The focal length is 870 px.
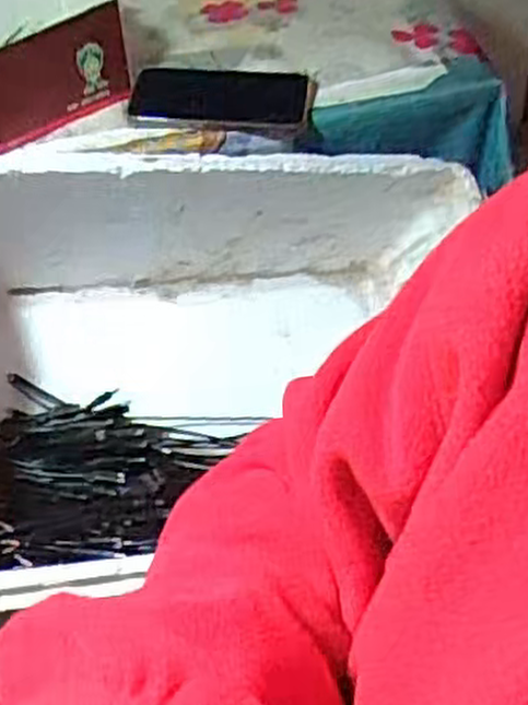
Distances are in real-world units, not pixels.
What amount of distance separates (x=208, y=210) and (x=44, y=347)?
0.205 meters

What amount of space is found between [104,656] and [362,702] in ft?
0.311

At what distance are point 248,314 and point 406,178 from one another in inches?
8.43

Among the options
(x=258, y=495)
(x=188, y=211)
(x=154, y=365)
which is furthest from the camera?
(x=154, y=365)

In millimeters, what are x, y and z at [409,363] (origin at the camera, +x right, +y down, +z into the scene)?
(48, 4, 293)

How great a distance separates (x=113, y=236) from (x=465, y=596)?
588 mm

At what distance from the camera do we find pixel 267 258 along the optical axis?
0.890 m

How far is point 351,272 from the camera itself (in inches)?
37.35

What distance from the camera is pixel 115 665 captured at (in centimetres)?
25.4

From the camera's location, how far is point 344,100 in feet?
2.683

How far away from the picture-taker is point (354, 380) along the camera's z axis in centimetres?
32.5

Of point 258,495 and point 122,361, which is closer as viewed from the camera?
point 258,495

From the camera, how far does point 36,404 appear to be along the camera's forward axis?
78.9 centimetres

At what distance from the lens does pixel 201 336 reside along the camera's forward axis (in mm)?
892

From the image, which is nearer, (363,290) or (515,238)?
(515,238)

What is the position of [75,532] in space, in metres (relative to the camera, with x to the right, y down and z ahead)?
(-0.142, 0.136, 0.648)

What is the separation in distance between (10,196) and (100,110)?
14.6 centimetres

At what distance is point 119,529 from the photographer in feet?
2.166

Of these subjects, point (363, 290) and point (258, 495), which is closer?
point (258, 495)

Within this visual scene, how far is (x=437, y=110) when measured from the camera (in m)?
0.816

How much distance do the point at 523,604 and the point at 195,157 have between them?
0.561 m

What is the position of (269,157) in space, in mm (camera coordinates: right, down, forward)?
(4, -168, 763)

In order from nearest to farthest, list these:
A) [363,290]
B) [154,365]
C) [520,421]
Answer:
[520,421], [154,365], [363,290]
